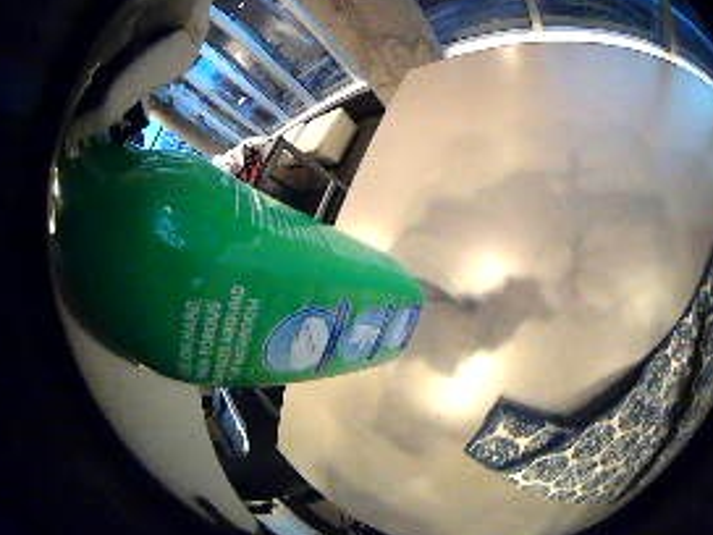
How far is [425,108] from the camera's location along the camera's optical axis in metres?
0.270

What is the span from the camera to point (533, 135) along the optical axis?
0.139 m

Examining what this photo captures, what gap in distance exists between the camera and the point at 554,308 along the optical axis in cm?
11.7

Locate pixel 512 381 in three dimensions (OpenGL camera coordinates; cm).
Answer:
(12.4, -11.0, -13.0)

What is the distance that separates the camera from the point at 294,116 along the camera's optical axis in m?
2.461

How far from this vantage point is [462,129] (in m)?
0.211

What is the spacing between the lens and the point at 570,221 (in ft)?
0.366

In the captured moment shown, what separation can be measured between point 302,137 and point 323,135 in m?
0.405

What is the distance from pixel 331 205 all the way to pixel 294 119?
1.969m

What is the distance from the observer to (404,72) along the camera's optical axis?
74.9cm

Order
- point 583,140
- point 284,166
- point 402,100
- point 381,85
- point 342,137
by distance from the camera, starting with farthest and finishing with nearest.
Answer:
point 284,166 > point 342,137 > point 381,85 > point 402,100 > point 583,140

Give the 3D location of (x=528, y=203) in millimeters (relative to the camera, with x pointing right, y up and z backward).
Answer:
(170, 57, -143)

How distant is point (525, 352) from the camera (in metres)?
0.128

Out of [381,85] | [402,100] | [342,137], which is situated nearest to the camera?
[402,100]

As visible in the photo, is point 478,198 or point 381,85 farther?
point 381,85

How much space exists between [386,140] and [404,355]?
1.140ft

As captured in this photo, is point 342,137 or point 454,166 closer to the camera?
point 454,166

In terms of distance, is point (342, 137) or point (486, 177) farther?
point (342, 137)

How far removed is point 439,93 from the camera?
259mm

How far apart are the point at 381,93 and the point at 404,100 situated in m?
0.987

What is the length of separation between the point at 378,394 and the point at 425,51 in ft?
4.623

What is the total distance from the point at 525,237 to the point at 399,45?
3.961 ft

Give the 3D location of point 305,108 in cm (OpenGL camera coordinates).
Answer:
(-87.3, 215.9, -227.9)
